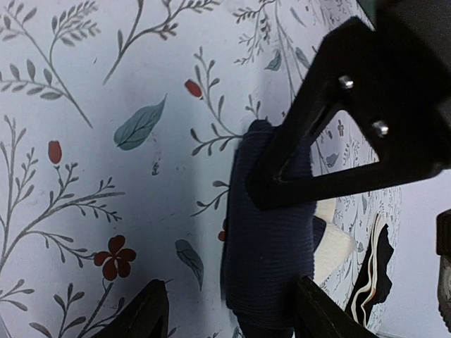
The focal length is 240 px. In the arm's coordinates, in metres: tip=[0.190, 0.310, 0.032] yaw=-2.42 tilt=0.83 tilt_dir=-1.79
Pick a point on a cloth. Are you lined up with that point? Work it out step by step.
Cloth: at (270, 242)
Spot straight below the gripper: (196, 272)
Error right in the image: about 0.021 m
Error up in the image: about 0.018 m
Image right, in the arm's axes = (cos(yaw), sin(yaw)) = (cos(-2.42), sin(-2.42)) = (-0.751, -0.661)
Image up, in the arm's axes = (-sin(yaw), cos(yaw)) = (0.661, -0.751)
Move = error right * image right + error up * image up = 0.021 * (-0.751, -0.661) + 0.018 * (0.661, -0.751) = (-0.004, -0.027) m
Target = tip + move = (0.190, 0.310) + (-0.004, -0.027) = (0.186, 0.283) m
Distance to move = sqrt((-0.004)^2 + (-0.027)^2) = 0.027 m
Lined up (within 0.02 m)? 0.027 >= 0.02, so no
